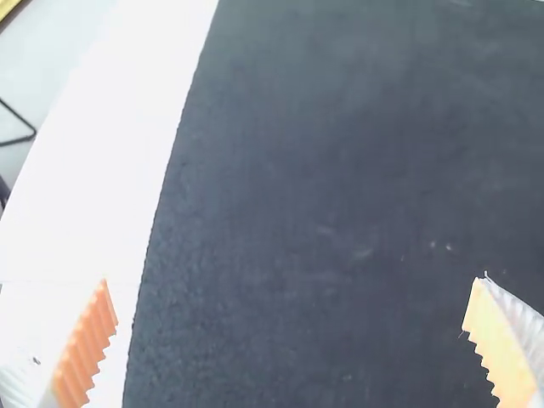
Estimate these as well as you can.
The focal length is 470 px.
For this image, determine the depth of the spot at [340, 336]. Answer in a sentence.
Relative to the camera, the spot at [340, 336] sits at a depth of 39.5 cm.
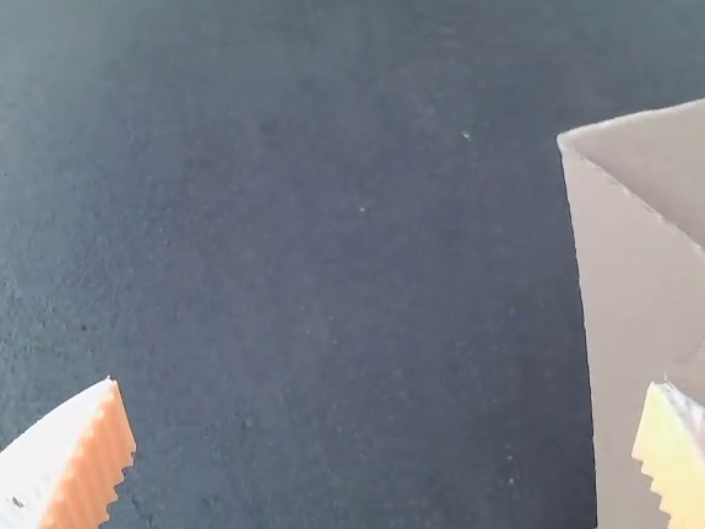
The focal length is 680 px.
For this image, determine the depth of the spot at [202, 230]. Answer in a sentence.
Relative to the camera, the spot at [202, 230] sits at a depth of 33.5 cm.
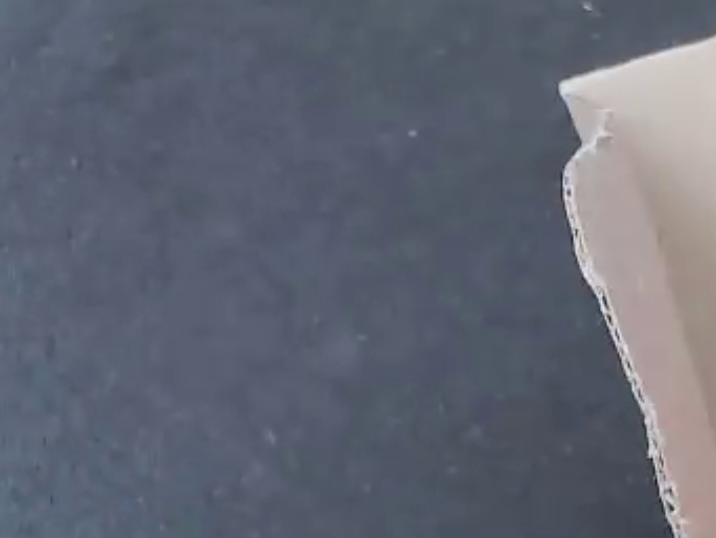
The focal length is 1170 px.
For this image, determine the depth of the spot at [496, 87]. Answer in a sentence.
Relative to the camera, the spot at [496, 87] sits at a depth of 35.0 cm.
